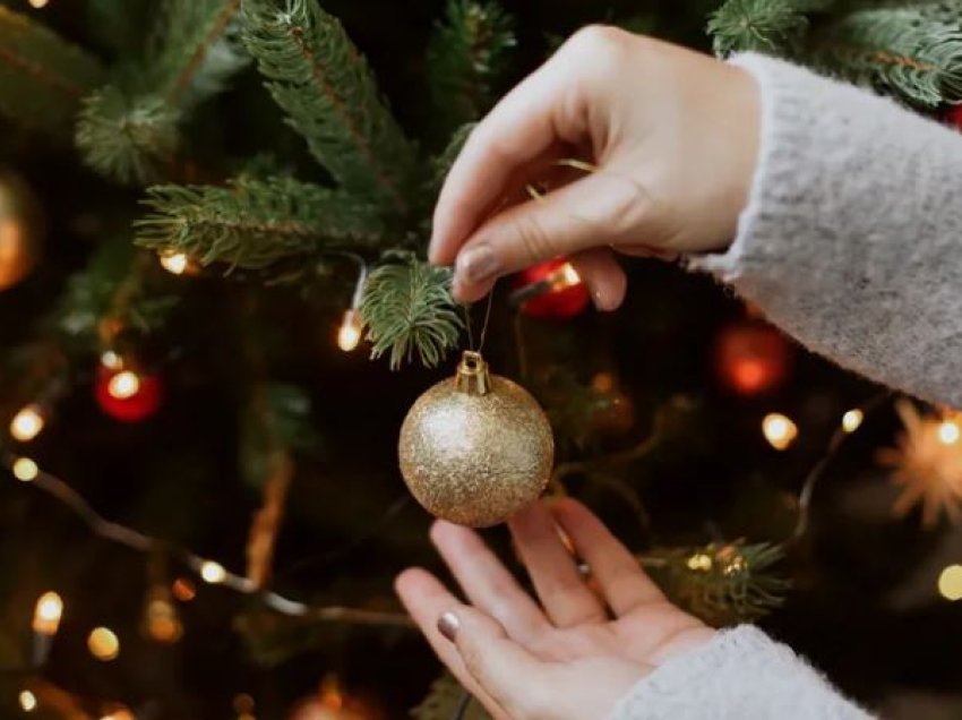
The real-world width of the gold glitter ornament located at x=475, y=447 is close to 61 mm.
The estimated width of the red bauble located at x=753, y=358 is 40 mm.
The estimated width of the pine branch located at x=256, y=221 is 35 mm.
